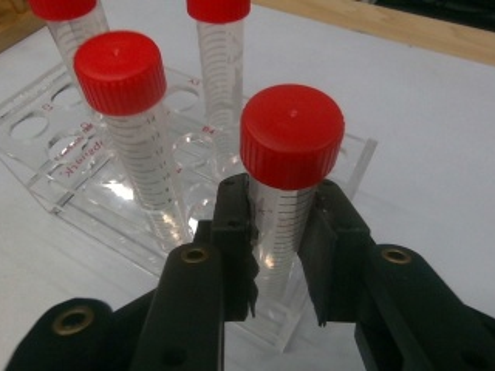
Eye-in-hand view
Q: Tell me the width of the red screw cap at column 291, row 119 in the real world.
A: 1.9 cm
